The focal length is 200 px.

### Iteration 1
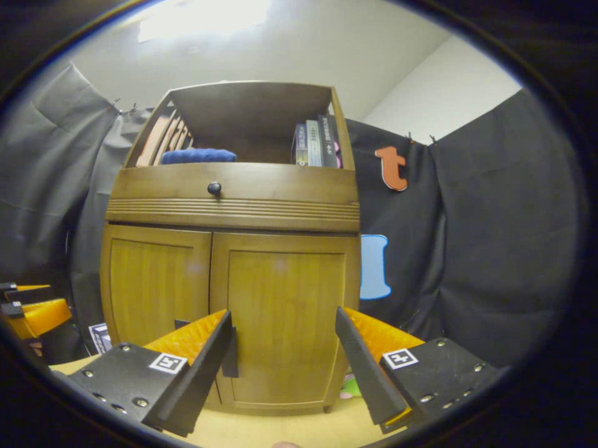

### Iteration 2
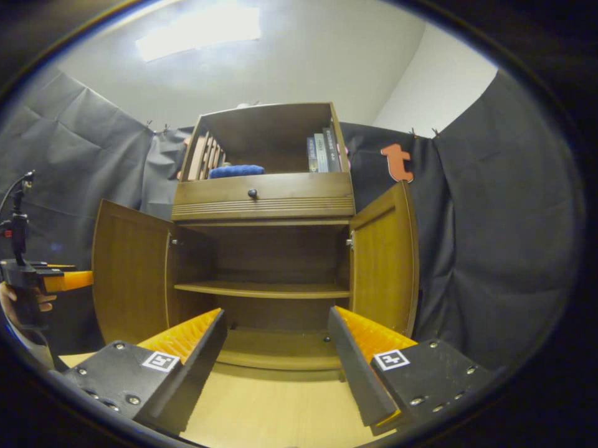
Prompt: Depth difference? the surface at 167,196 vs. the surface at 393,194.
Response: Around 60 cm.

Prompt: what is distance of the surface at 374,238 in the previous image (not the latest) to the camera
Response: Around 80 cm.

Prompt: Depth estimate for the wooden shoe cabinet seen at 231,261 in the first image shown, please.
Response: Around 33 cm.

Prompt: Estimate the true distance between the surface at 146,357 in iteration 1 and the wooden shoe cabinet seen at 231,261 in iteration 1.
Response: Around 28 cm.

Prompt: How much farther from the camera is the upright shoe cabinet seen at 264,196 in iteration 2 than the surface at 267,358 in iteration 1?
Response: 26 cm.

